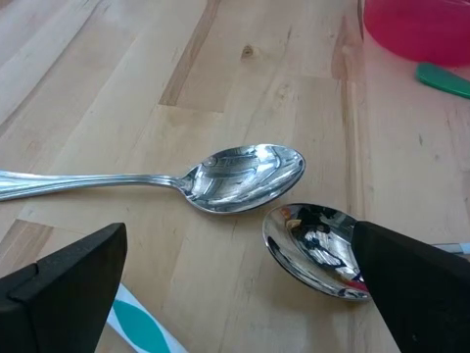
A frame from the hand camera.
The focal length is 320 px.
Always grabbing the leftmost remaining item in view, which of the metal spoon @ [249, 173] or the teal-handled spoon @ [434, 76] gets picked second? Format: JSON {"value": "the teal-handled spoon"}
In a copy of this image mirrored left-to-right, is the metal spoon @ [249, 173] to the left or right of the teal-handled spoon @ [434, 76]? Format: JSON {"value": "right"}
